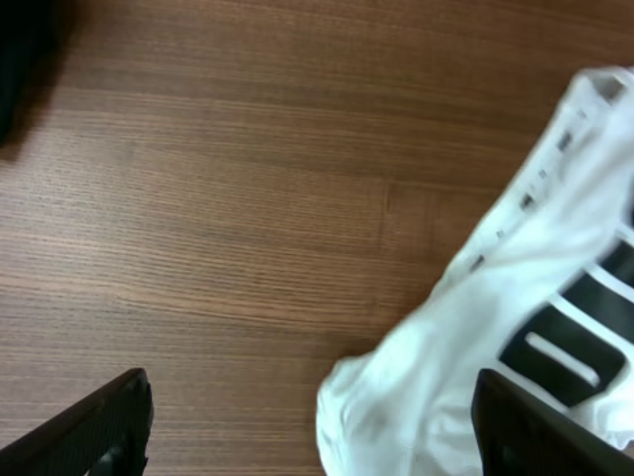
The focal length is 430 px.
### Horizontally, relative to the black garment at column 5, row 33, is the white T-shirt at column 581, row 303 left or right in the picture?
Right.

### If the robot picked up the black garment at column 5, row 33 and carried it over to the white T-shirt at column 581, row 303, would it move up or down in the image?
Down.

